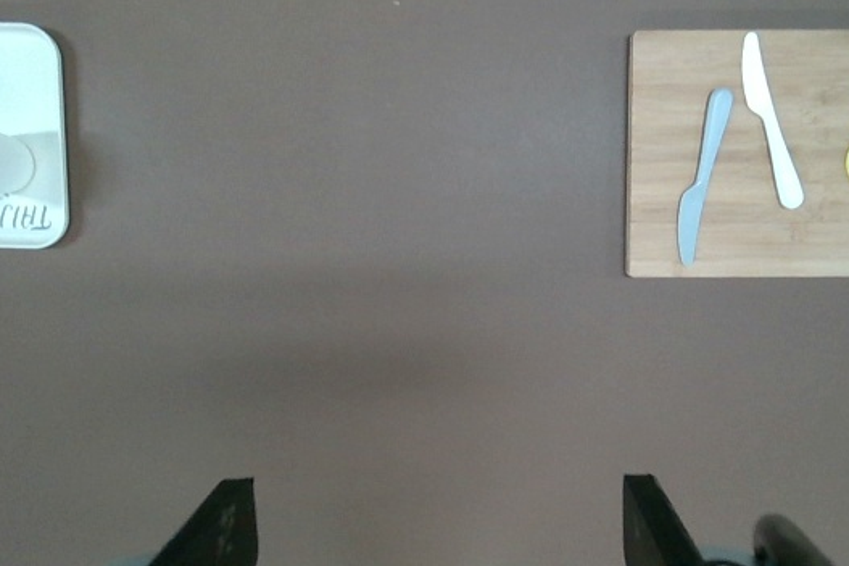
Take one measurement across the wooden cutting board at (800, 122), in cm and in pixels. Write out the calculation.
Physical span ≈ 23.8 cm
Opposite edges: (800, 32), (802, 275)
Apparent span = √((802 − 800)² + (275 − 32)²) = 243 px
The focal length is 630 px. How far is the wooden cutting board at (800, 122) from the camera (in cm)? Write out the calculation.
Distance from the camera = focal length × physical span ÷ apparent span = 630 × 23.8 ÷ 243 = 61.7 cm
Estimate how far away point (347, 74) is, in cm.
61.6
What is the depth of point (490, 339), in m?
0.643
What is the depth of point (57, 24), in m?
0.612
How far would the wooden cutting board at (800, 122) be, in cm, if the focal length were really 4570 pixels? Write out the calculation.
Distance from the camera = focal length × physical span ÷ apparent span = 4570 × 23.8 ÷ 243 = 447.6 cm
